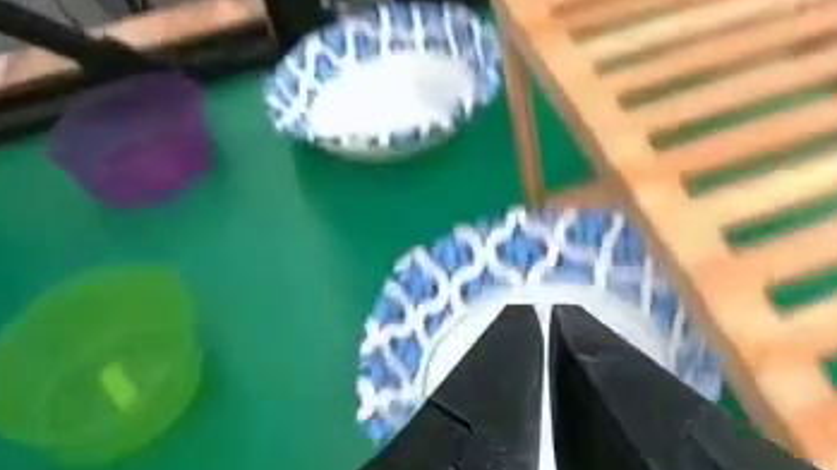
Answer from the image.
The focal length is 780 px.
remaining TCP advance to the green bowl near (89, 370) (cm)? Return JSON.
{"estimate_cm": 30.9}
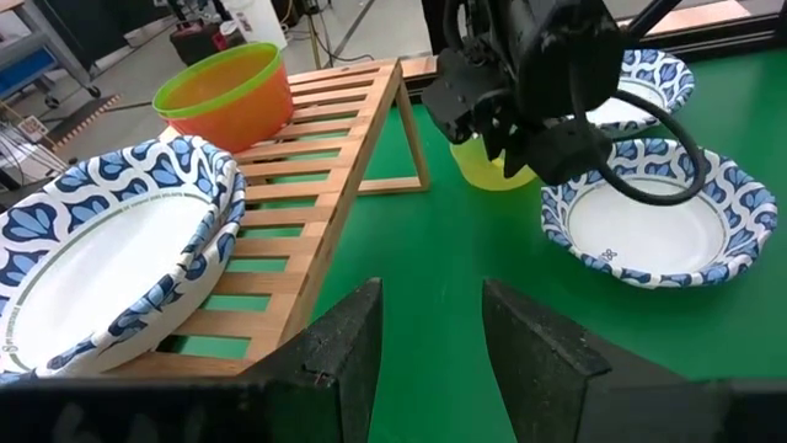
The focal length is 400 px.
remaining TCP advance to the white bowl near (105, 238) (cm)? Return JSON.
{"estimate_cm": 15.8}
